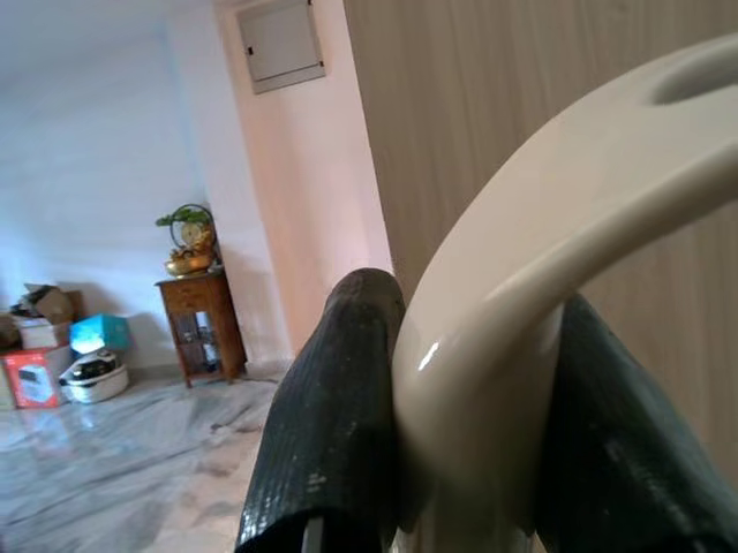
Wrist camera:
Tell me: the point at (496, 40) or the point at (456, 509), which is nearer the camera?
point at (456, 509)

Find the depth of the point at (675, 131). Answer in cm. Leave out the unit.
6.2

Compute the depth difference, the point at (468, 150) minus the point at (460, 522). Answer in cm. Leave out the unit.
57.5

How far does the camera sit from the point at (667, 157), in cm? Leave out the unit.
6.1

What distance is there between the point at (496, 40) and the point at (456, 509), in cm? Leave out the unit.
67.6

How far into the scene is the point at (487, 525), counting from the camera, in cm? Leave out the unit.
6.4

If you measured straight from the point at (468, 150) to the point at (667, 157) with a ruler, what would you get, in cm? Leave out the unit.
60.5

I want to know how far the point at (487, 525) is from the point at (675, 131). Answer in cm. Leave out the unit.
5.9

